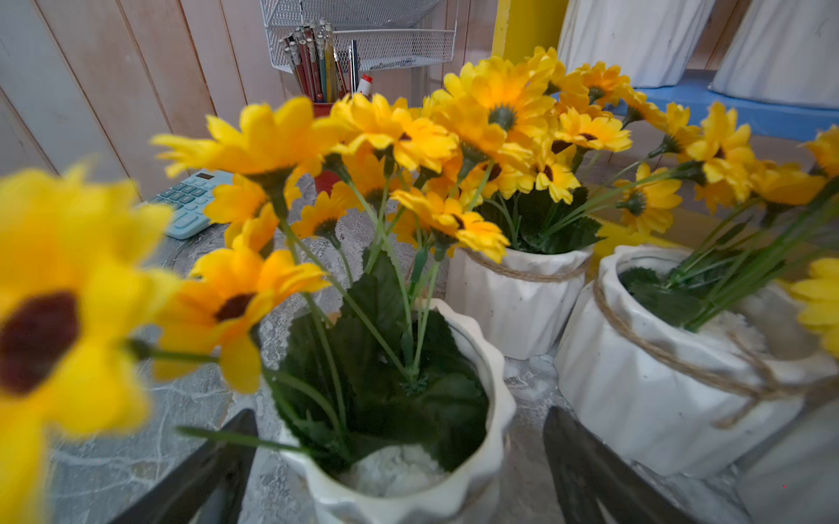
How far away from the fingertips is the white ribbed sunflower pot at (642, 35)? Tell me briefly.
About 0.286 meters from the white ribbed sunflower pot at (642, 35).
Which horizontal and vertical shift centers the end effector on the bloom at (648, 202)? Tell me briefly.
Roughly 0.136 meters to the right and 0.041 meters up.
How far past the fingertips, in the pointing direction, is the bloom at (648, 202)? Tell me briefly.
Around 0.097 meters to go.
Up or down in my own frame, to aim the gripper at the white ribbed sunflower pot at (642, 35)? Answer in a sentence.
For pointing at the white ribbed sunflower pot at (642, 35), the required vertical shift in gripper coordinates is up.
